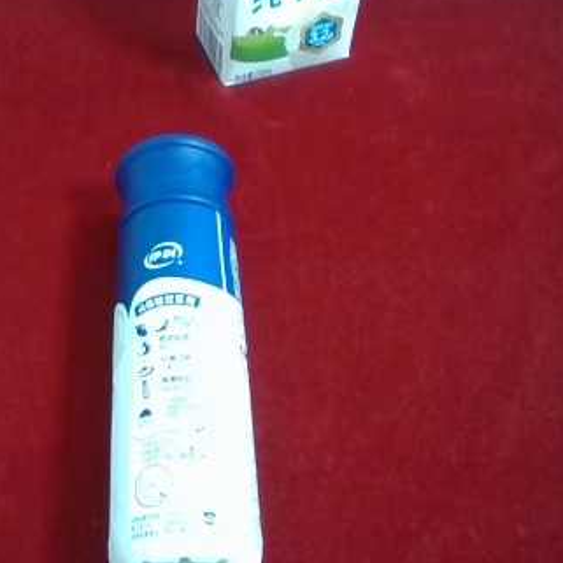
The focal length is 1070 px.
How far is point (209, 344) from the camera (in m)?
0.362
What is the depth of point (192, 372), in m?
0.354
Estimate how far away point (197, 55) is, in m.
0.502
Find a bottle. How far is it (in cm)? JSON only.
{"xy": [185, 505], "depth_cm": 32.9}
